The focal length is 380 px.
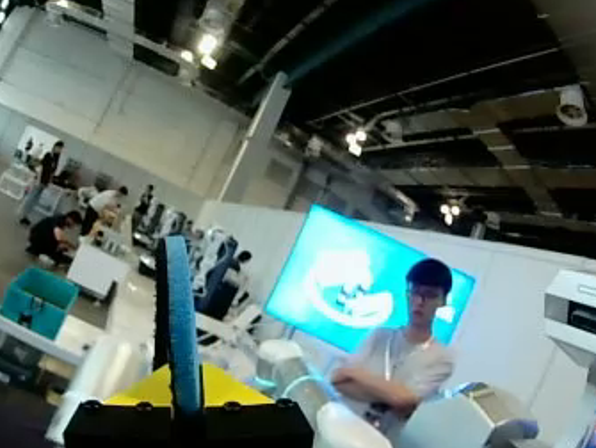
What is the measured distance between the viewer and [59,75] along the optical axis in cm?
653.7

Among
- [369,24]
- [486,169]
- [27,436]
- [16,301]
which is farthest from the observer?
[486,169]

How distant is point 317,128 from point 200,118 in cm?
246.9

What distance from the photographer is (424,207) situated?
7.79 meters

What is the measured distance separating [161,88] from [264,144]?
2765 millimetres

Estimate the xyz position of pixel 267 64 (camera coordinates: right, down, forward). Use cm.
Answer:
(-42.5, -283.5, 632.9)

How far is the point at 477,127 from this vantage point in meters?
5.08

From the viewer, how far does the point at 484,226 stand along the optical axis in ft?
22.18

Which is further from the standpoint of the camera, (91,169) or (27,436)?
(91,169)

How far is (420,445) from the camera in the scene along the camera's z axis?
0.61 meters

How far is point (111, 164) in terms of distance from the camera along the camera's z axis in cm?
690.1

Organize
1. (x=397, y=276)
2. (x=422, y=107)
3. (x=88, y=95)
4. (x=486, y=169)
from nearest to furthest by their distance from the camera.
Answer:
(x=397, y=276) → (x=422, y=107) → (x=486, y=169) → (x=88, y=95)

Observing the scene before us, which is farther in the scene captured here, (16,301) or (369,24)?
(369,24)

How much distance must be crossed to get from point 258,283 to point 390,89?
3437 mm

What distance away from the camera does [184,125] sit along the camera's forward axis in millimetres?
7387

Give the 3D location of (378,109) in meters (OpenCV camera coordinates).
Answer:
(1.448, -1.915, 6.188)

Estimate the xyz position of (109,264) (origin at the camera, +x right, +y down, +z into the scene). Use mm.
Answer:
(-2083, 462, 3810)

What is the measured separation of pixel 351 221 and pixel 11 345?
6.195ft

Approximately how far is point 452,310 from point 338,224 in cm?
81.2

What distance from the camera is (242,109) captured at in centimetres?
763.8

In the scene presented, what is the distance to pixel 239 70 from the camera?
702.2cm

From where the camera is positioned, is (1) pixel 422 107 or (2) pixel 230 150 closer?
(1) pixel 422 107

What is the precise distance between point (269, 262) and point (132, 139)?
4279 millimetres
